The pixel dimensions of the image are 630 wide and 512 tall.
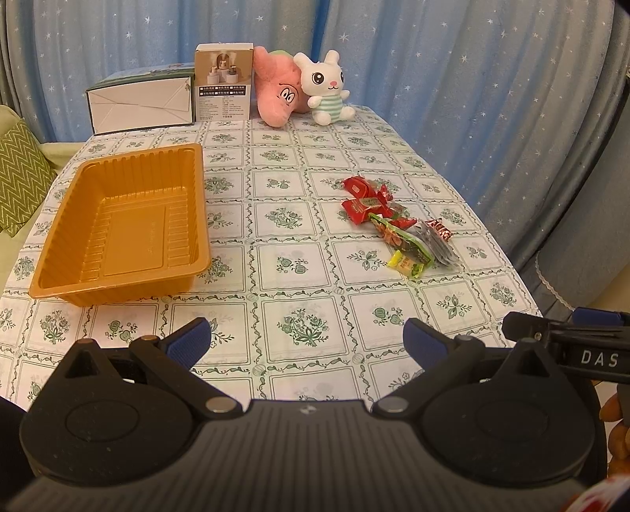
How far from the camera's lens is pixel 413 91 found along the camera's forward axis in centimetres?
85.4

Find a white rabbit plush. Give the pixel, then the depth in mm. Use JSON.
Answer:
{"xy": [327, 89], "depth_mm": 621}

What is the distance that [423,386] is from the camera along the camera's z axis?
0.07 meters

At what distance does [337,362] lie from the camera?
11.26 inches

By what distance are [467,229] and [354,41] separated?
0.64 metres

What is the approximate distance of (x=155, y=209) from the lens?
1.333ft

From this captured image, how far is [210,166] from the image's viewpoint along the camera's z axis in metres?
0.50

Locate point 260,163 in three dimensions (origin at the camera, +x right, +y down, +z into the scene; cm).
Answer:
(-8.6, -15.8, 52.1)

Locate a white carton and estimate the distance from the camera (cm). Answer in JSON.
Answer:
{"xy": [140, 104], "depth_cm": 54.7}

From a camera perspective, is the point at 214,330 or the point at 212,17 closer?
the point at 214,330

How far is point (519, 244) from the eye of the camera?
117.9cm

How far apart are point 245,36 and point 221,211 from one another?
70.1 centimetres

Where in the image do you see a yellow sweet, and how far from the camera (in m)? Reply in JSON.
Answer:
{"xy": [406, 265], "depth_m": 0.380}

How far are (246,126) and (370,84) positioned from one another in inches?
18.67

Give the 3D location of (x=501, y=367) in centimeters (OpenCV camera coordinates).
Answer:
(5.5, 3.4, 6.5)

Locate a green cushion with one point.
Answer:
(20, 177)

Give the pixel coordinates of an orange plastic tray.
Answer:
(189, 205)

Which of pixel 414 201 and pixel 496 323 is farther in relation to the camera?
pixel 414 201

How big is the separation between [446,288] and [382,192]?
0.19 m

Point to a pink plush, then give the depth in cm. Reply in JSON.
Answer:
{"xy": [278, 93], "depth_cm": 62.9}

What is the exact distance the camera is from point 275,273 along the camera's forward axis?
14.05 inches

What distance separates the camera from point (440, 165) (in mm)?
1004

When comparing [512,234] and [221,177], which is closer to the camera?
[221,177]
